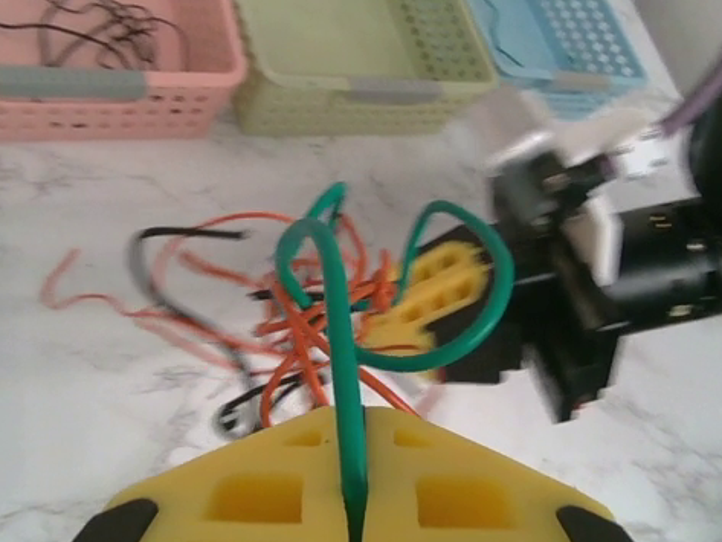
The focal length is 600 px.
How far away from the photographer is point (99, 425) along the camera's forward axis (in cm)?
33.9

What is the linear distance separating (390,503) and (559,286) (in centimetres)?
19.9

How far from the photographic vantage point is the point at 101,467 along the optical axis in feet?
1.08

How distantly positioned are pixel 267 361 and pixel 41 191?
0.18 meters

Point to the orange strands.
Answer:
(301, 333)

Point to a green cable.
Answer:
[342,333]

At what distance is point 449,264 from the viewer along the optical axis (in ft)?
0.90

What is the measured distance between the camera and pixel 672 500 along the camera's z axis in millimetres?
502

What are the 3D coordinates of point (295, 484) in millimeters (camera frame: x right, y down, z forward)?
(-8, 25, 71)

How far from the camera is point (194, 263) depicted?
401 millimetres

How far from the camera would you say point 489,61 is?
19.38 inches

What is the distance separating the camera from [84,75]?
327 millimetres

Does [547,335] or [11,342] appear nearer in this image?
[547,335]

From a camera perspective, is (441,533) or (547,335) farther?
(547,335)

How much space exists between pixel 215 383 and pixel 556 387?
0.21 metres

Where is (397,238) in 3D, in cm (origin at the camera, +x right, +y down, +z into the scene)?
(3.0, -2.6, 48.5)

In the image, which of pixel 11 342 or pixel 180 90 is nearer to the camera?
pixel 11 342

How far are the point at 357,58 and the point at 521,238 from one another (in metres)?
0.34

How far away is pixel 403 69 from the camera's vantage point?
22.15 inches
